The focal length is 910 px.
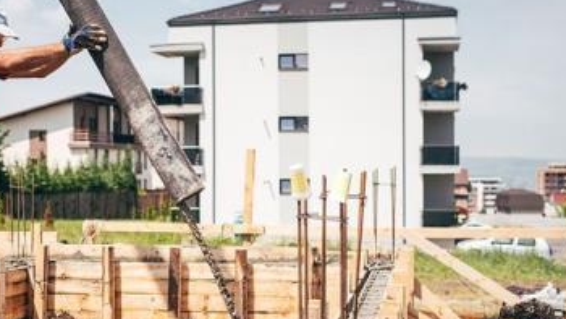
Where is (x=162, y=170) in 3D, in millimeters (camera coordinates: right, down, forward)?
(-1028, 96, 7757)

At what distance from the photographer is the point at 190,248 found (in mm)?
12394

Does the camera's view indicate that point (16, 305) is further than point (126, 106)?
Yes

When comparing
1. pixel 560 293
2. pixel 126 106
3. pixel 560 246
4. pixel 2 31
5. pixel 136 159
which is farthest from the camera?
pixel 136 159

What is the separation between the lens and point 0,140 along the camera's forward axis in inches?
1723

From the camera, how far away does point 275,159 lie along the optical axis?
36.0 meters

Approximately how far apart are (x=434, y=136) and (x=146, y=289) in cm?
2618

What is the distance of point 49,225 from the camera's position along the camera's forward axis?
24275 millimetres

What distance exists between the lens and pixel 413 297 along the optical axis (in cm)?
976

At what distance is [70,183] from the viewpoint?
147ft

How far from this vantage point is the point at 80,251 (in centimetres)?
1106

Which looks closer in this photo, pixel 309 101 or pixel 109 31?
pixel 109 31

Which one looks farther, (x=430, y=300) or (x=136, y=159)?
(x=136, y=159)

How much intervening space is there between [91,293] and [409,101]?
25393 millimetres

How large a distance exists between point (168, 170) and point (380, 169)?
27602 mm

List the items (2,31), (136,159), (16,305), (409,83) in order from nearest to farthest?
1. (2,31)
2. (16,305)
3. (409,83)
4. (136,159)

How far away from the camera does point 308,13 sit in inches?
1409

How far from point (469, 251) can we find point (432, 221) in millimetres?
7654

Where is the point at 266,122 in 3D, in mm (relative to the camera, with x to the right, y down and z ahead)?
(-675, -1465, 36136)

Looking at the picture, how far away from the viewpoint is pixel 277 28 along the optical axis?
3596 cm

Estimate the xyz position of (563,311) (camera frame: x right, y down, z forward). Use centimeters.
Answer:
(470, 256, 1579)

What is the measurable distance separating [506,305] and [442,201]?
860 inches

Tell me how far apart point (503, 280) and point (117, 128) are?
41688 mm
